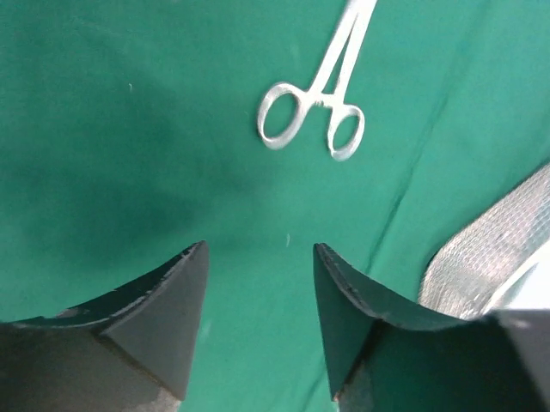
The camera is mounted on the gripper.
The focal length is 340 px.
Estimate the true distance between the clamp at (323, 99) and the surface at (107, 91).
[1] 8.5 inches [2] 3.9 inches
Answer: [2]
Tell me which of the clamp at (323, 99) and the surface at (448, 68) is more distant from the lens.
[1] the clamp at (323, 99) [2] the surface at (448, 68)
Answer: [2]
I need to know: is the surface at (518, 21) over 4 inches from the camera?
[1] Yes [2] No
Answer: [1]
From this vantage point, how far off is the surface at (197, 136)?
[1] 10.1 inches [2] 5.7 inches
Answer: [2]
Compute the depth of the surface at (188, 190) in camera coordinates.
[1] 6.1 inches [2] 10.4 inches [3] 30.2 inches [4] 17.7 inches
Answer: [1]
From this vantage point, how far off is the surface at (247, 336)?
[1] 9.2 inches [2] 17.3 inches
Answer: [1]
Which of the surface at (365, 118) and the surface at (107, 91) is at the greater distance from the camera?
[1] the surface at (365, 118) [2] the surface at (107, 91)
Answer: [1]
